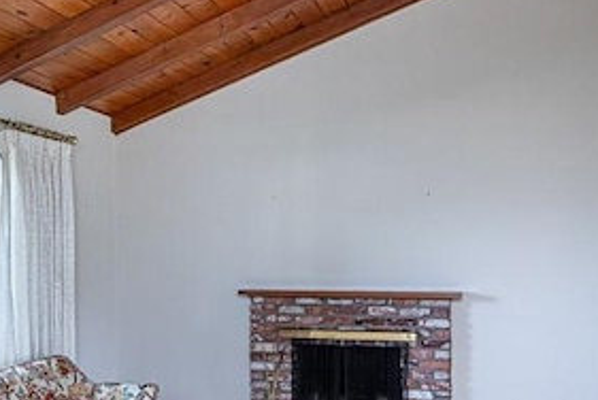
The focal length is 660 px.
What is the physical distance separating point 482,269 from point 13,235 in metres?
3.11

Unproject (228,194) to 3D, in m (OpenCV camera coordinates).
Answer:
(-0.57, -0.03, 5.17)

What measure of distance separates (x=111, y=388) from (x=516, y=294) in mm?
2762

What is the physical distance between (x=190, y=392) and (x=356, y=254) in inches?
68.0

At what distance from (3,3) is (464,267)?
333 cm

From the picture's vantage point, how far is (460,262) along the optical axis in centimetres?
470

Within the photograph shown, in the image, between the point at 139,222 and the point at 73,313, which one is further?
the point at 139,222

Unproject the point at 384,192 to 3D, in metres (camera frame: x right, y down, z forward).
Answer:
(0.60, -0.04, 4.88)

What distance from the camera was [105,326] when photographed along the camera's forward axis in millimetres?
5075

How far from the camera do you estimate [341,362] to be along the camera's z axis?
4.80 metres

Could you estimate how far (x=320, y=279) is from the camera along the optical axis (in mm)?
4943

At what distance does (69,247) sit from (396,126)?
2476mm

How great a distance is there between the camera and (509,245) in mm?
4644

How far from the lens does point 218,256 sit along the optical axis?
5.16 meters

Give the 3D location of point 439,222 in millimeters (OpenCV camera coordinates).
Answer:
(967, 173, 4763)

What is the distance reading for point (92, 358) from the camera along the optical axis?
15.9 ft

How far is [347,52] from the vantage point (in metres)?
5.01

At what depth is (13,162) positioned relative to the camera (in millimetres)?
3945

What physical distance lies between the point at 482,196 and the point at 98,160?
2.88 metres

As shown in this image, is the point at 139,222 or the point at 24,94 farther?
the point at 139,222

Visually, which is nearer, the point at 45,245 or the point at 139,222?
the point at 45,245
